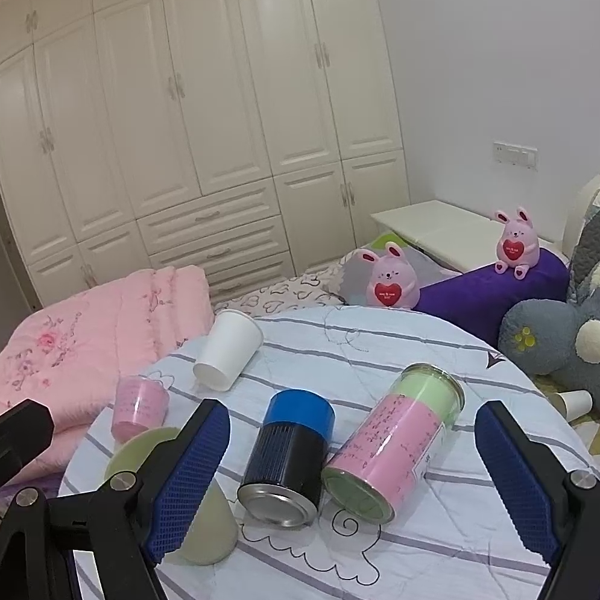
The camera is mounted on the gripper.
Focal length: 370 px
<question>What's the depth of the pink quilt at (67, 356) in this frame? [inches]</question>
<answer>35.3 in.</answer>
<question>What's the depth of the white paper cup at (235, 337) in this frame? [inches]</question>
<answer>17.4 in.</answer>
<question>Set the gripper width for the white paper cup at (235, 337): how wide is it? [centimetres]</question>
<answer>5.9 cm.</answer>
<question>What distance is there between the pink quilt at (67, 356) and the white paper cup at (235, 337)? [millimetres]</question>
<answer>864 mm.</answer>
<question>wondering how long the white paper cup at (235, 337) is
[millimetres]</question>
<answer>102 mm.</answer>
